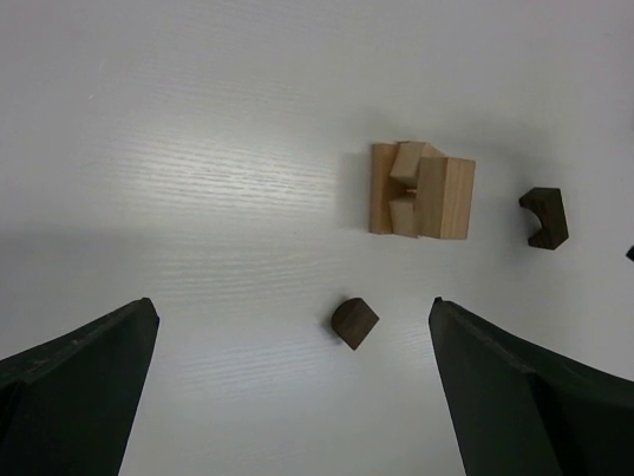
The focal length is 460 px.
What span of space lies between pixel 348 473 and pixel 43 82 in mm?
389

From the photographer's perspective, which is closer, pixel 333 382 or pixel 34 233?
pixel 34 233

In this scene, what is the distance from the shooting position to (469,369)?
11.1cm

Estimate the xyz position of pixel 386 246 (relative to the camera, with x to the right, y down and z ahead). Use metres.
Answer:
(0.061, 0.007, 0.407)

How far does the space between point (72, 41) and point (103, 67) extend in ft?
0.066

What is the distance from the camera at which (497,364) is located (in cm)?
9.4

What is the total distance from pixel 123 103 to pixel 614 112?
1.838 feet

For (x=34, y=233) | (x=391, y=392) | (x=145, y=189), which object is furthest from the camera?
(x=391, y=392)

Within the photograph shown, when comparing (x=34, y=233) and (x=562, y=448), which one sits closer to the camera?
(x=562, y=448)

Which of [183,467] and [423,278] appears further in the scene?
[423,278]

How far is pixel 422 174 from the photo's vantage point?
35.3 cm

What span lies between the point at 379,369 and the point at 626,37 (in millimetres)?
494

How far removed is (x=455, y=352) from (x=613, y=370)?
0.672 m

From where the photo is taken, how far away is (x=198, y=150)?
0.312m

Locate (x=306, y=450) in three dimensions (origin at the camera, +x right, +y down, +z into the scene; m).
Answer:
(-0.009, 0.182, 0.390)

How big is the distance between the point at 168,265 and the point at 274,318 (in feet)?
0.307

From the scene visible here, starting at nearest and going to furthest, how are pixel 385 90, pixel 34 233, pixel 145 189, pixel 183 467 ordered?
pixel 34 233 < pixel 145 189 < pixel 183 467 < pixel 385 90

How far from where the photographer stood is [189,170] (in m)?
0.311

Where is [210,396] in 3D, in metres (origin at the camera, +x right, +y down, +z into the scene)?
(-0.079, 0.117, 0.338)

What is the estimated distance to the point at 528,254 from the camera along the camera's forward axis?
1.683 ft

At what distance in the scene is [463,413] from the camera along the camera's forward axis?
0.116 metres

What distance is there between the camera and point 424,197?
351 millimetres

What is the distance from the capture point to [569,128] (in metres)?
0.523
